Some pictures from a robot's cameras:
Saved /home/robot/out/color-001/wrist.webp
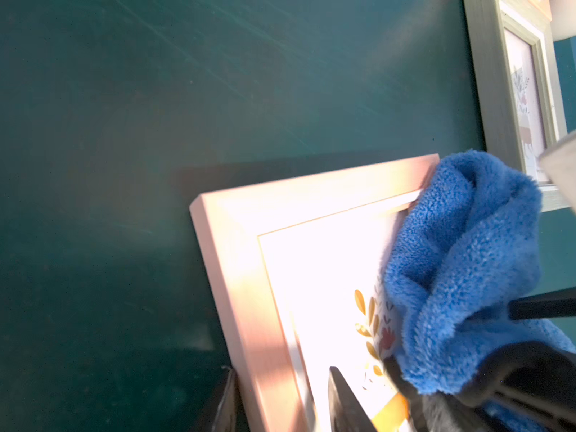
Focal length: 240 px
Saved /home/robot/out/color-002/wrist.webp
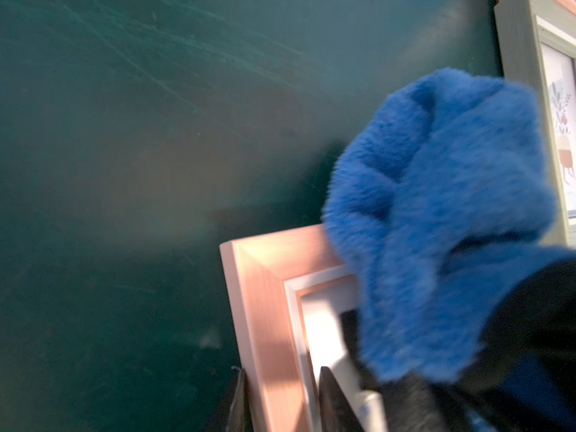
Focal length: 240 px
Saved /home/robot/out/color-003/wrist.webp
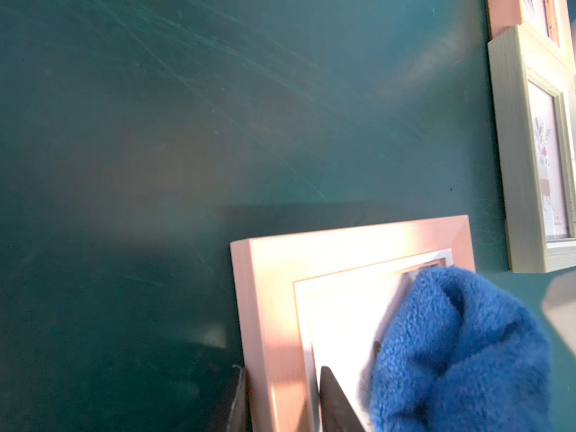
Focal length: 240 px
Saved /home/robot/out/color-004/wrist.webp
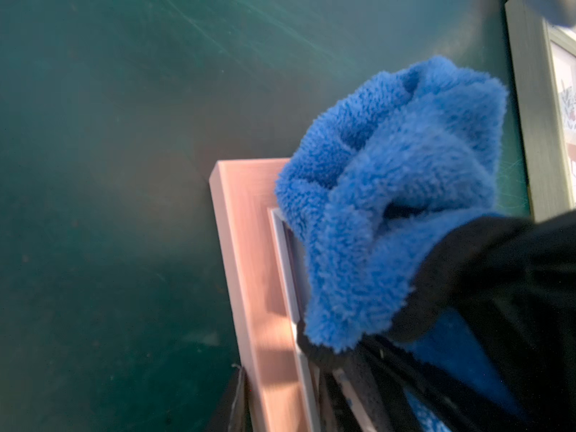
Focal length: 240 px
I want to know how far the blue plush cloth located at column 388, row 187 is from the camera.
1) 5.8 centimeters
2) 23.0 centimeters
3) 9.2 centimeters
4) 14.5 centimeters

1

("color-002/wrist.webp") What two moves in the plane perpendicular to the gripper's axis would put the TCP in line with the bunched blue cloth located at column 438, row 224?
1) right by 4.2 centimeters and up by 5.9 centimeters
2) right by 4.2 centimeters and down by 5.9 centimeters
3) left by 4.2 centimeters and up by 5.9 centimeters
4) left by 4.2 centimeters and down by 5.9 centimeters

1

